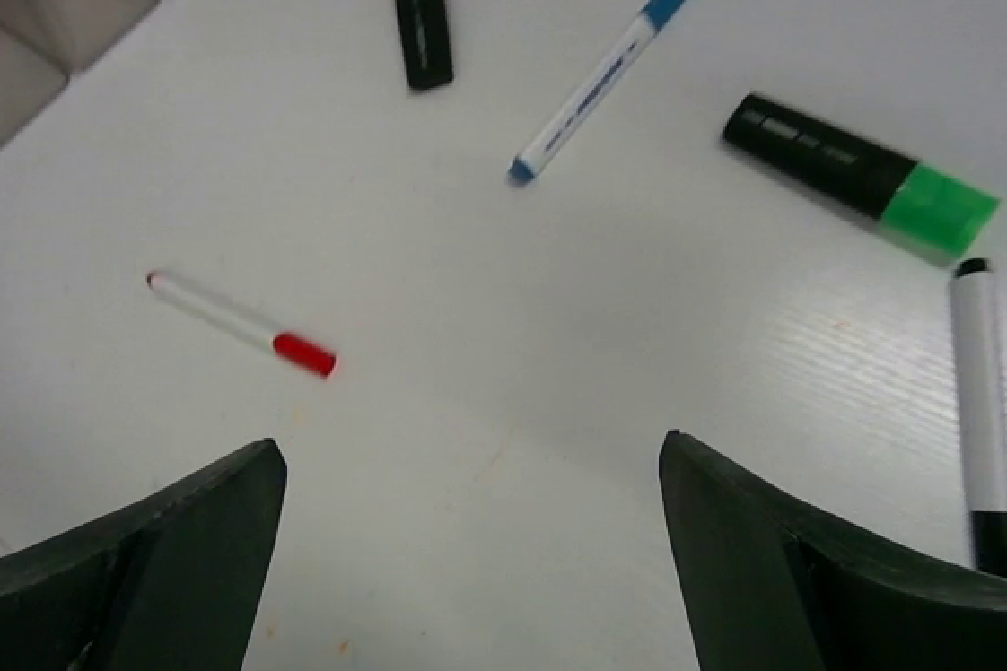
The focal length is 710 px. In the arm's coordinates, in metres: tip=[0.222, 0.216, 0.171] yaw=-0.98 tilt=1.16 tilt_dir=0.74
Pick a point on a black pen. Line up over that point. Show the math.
Black pen: pixel (980, 418)
Spot straight below the gripper: (599, 498)
Gap right in the picture ~ 0.137 m
Gap up in the picture ~ 0.023 m
Picture right, in the arm's axes = (cos(yaw), sin(yaw)) = (cos(-0.98), sin(-0.98)) = (0.557, -0.830)
Picture up, in the arm's axes = (-sin(yaw), cos(yaw)) = (0.830, 0.557)
Move = gap right * picture right + gap up * picture up = 0.137 * (0.557, -0.830) + 0.023 * (0.830, 0.557) = (0.095, -0.101) m
New position = tip + move = (0.222, 0.216) + (0.095, -0.101) = (0.317, 0.115) m
Distance to move = sqrt(0.095**2 + (-0.101)**2) = 0.139 m
Lined up already (within 0.02 m)? 0.139 >= 0.02, so no
